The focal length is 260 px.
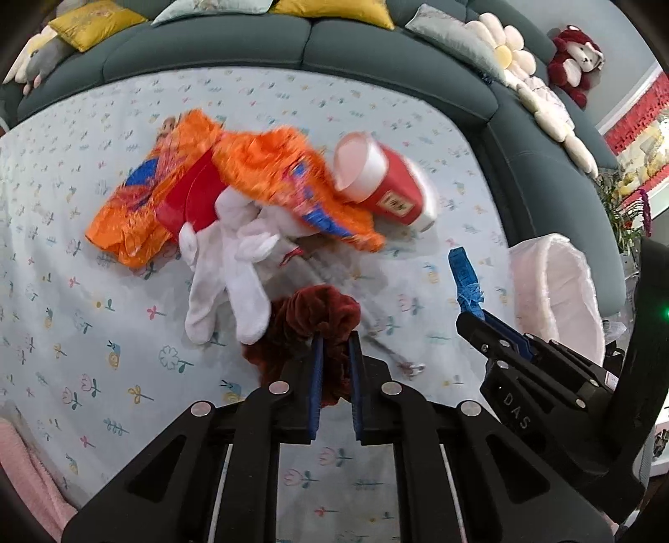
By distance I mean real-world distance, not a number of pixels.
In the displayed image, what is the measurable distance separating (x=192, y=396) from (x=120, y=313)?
0.086 m

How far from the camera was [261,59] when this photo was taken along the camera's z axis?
1.714 feet

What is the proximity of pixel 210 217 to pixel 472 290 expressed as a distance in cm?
20.1

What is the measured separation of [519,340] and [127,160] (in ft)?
1.252

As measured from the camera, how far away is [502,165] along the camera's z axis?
661mm

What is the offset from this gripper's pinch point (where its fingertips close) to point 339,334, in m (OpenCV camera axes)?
(0.002, -0.004, -0.007)

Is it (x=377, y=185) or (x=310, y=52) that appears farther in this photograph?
(x=310, y=52)

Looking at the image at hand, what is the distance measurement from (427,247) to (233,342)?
0.607ft

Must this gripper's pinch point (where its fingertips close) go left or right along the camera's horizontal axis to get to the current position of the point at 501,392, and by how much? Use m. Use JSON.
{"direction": "right", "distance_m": 0.077}

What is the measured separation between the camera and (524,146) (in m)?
0.584

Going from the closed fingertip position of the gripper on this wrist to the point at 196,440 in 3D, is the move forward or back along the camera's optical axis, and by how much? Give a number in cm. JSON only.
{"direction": "back", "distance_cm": 7.9}

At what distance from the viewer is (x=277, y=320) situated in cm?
13.9

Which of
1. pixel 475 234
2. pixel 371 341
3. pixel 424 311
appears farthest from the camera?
pixel 475 234

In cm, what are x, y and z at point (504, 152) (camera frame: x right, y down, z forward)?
(55.4, -39.0, 64.4)

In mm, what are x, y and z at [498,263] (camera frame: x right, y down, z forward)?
(185, -9, 251)

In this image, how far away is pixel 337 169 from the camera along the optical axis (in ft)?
0.632

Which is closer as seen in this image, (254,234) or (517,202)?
(254,234)

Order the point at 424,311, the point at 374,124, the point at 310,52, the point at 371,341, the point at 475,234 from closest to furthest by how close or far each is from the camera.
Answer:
the point at 371,341, the point at 424,311, the point at 475,234, the point at 374,124, the point at 310,52

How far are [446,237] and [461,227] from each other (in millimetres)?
30

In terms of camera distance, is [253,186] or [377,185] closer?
[253,186]

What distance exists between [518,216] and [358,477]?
773 mm

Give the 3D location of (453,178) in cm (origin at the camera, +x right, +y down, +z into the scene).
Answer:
(14.8, -11.7, 28.3)

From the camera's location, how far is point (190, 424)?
2.24 inches

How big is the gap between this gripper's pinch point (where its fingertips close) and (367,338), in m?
0.062

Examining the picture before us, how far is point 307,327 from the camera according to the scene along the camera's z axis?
0.417 ft

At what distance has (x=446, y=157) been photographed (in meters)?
0.297

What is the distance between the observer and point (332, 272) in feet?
0.615
